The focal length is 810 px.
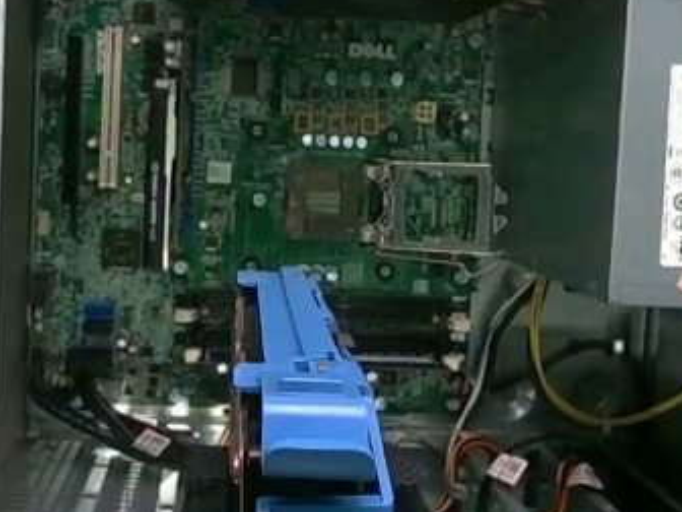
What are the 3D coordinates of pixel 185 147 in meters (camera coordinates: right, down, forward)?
(-0.076, -0.053, 0.389)

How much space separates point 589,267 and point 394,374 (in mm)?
152

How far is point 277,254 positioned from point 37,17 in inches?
7.10

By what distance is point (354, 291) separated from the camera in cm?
45.6

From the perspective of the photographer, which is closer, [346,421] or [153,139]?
[346,421]

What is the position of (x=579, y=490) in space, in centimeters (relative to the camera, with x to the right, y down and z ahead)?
(11.6, 11.5, 42.5)

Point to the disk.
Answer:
(307, 401)

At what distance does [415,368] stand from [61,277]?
201 mm

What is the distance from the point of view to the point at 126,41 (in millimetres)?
415

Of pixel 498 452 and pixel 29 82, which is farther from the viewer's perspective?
pixel 498 452

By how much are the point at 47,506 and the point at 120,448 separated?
4.4 centimetres

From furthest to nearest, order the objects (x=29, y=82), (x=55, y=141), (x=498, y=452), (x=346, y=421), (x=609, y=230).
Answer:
(x=498, y=452) → (x=55, y=141) → (x=29, y=82) → (x=609, y=230) → (x=346, y=421)

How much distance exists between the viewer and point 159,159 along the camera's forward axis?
1.188 feet

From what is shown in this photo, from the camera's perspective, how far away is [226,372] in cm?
44.8

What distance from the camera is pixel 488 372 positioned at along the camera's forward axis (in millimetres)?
473

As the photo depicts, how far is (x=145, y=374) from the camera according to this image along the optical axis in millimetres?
444

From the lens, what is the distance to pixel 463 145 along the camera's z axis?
1.485ft

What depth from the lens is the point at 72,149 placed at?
41.8 cm
